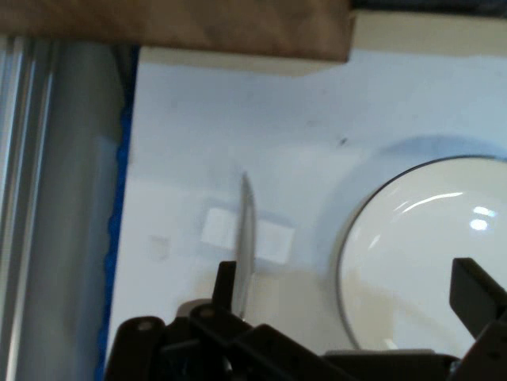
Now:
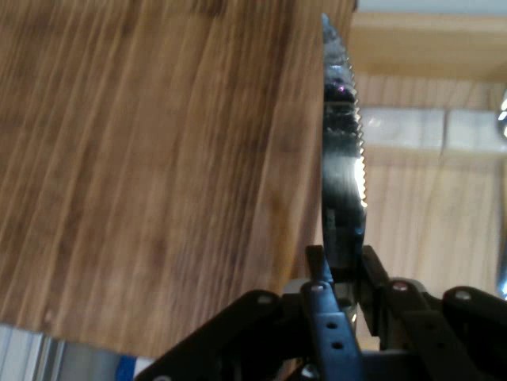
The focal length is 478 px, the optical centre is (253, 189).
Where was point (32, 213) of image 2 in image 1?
out of view
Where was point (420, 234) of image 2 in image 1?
out of view
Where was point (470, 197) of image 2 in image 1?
out of view
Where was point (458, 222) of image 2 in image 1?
out of view
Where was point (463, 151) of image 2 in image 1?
out of view
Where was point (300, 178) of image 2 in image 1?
out of view
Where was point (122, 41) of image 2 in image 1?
out of view
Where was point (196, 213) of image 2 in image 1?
out of view
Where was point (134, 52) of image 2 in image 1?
out of view
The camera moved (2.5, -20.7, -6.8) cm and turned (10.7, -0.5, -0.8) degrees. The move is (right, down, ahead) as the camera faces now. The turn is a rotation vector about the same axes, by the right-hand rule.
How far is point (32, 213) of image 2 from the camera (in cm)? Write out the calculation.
In image 1: out of view, so can't triangulate
Depth by eye: about 43.2 cm
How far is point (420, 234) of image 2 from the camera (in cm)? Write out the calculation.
In image 1: out of view, so can't triangulate
Depth by eye: about 45.9 cm
